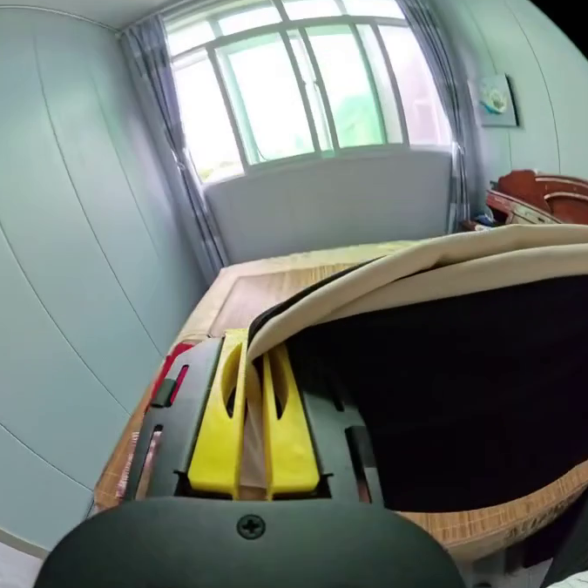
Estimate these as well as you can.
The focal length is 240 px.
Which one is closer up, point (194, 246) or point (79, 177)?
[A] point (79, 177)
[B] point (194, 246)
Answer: [A] point (79, 177)
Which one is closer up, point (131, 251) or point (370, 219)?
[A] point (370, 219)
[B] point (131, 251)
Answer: [B] point (131, 251)
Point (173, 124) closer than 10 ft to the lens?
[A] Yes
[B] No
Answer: [A] Yes
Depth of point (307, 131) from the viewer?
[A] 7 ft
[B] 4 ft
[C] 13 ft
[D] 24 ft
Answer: [A] 7 ft
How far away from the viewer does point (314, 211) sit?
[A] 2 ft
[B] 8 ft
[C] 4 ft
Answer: [B] 8 ft
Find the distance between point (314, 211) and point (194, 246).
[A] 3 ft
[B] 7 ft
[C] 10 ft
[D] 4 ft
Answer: [D] 4 ft
